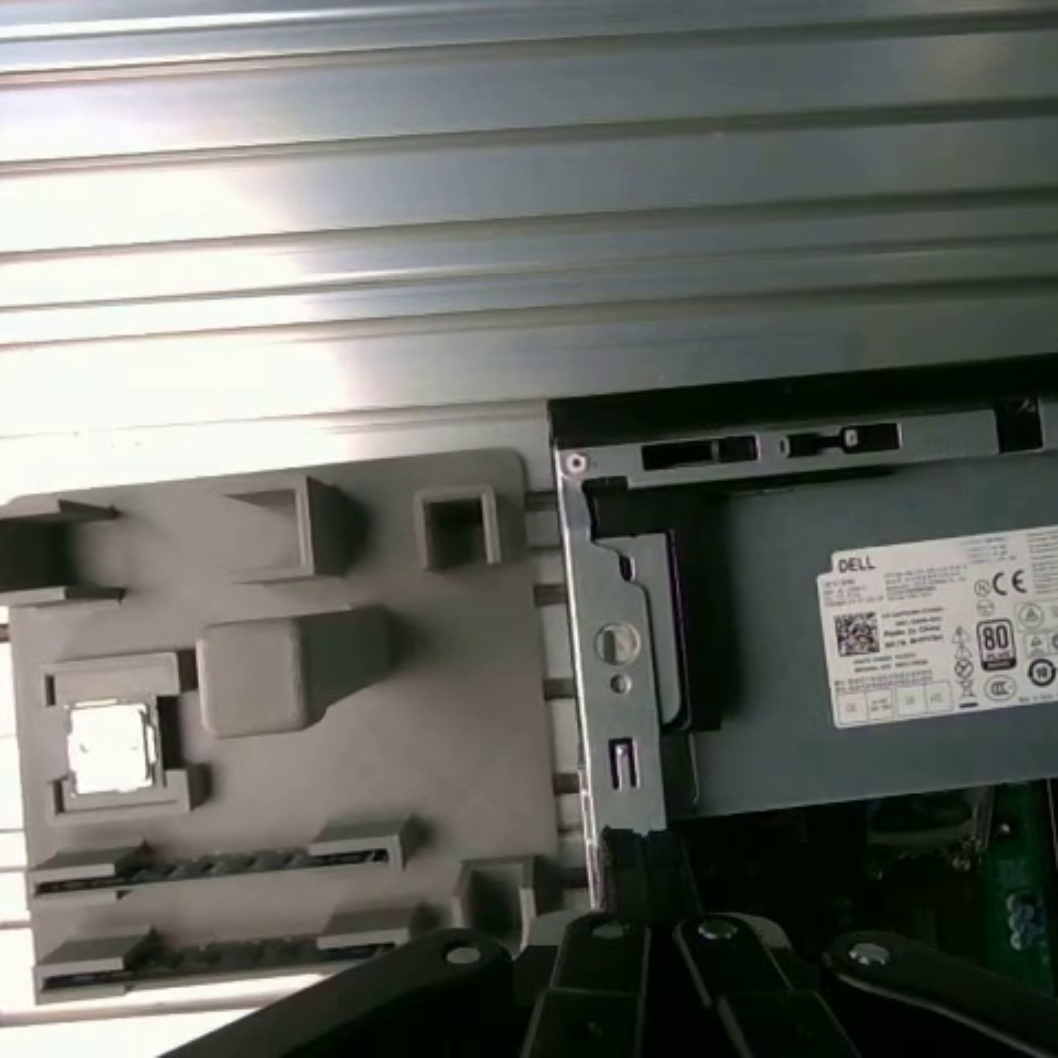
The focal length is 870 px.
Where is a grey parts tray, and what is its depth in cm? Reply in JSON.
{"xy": [283, 721], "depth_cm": 22.2}
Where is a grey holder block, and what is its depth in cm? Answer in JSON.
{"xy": [272, 673], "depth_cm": 22.2}
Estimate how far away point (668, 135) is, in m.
0.379
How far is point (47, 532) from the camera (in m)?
0.355
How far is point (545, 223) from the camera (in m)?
0.377
